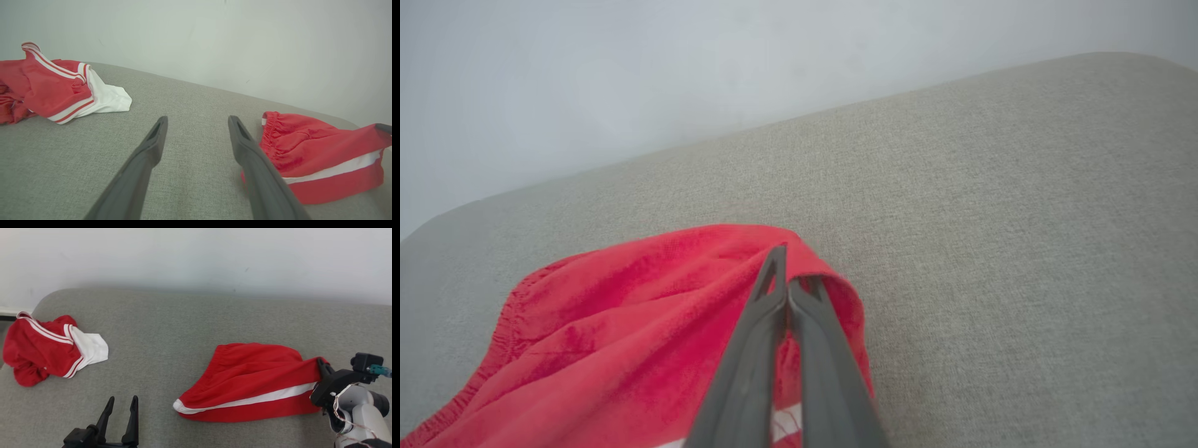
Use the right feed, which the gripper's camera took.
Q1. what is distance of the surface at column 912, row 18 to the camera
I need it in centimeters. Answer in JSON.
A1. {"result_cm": 38.1}

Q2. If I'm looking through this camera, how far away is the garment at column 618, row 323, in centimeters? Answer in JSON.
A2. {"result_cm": 18.3}

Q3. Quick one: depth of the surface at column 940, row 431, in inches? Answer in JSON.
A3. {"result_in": 5.4}

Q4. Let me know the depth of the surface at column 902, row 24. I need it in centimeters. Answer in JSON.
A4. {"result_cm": 38.6}

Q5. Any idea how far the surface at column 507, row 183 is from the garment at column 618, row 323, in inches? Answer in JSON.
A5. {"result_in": 25.3}

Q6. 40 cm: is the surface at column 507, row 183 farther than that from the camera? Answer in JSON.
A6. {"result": true}

